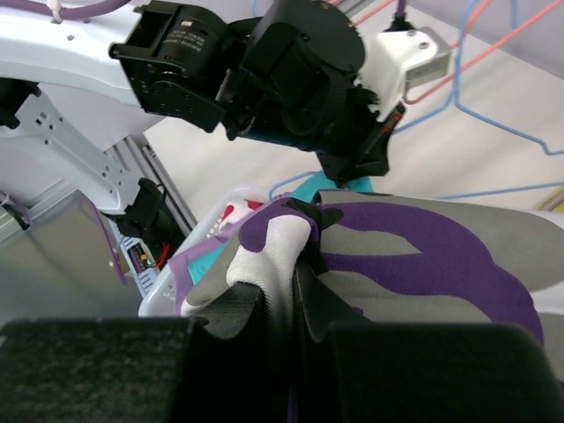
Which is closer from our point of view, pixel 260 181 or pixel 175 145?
pixel 260 181

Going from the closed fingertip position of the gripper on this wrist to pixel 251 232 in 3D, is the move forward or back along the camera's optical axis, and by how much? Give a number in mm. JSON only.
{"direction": "back", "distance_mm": 28}

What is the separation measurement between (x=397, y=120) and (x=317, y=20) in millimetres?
124

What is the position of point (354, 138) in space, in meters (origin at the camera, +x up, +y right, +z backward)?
(0.068, 0.062, -0.312)

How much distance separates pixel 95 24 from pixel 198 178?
18.36 inches

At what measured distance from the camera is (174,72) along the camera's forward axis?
9.49 inches

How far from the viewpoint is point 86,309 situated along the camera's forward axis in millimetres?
623

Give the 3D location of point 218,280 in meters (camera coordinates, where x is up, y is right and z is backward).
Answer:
(-0.020, -0.021, -0.106)

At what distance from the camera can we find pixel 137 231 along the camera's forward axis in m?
0.558

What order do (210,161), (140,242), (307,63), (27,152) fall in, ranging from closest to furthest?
(307,63) → (27,152) → (140,242) → (210,161)

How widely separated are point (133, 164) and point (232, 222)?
0.381 m

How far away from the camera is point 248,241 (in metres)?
0.118

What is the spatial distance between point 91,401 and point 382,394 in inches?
1.04

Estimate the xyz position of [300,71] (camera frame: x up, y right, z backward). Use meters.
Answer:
(0.095, 0.009, -0.231)

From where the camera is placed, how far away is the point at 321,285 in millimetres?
103

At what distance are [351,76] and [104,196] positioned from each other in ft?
1.311

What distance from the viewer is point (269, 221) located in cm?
12.5

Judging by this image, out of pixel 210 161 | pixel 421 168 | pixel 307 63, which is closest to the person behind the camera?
pixel 307 63

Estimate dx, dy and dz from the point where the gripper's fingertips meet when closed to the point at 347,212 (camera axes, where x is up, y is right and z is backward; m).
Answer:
(0.017, 0.034, -0.034)

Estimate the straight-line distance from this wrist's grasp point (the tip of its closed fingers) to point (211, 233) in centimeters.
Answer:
39.3

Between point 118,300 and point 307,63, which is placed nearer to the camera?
point 307,63

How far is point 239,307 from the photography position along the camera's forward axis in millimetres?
84

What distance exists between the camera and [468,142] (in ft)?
1.980

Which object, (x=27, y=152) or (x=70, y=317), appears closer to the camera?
(x=27, y=152)

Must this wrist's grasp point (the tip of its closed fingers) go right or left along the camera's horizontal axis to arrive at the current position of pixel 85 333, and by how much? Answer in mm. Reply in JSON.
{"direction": "left", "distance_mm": 19}

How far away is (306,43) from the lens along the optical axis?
21.2 centimetres

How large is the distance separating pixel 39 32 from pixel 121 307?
47.9 centimetres
